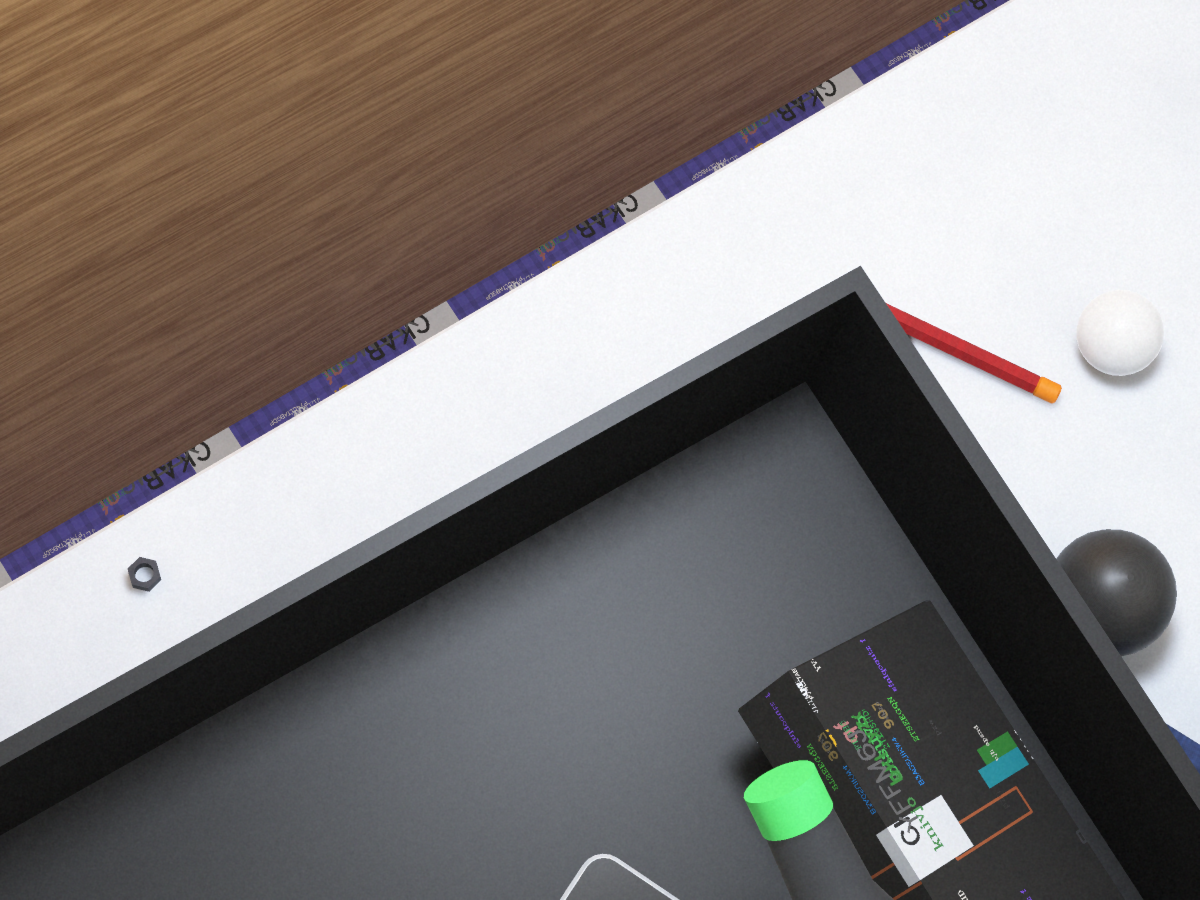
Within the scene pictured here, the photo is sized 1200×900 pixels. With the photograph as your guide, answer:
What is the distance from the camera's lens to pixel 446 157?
5.265ft

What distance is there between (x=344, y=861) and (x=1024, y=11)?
1.733 ft

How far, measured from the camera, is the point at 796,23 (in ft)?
5.882

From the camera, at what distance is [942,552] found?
1.070 m

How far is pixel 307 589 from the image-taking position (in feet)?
3.110

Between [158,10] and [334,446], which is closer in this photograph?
[334,446]

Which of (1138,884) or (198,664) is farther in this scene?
(1138,884)

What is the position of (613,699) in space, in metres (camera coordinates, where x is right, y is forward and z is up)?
(0.006, 1.066, -0.110)

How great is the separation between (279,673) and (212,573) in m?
0.058

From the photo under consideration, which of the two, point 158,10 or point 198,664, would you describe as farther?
point 158,10

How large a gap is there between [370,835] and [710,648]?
6.73 inches

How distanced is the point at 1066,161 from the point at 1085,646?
11.51 inches

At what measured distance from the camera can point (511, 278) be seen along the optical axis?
1.889m

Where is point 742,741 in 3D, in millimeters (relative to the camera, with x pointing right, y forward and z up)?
(63, 1066, -128)

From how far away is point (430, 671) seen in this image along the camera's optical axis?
1.062 metres

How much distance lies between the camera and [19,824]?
1025 mm

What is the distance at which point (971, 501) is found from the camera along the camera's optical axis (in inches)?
39.72

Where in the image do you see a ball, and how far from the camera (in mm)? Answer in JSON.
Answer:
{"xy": [1122, 585], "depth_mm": 1048}
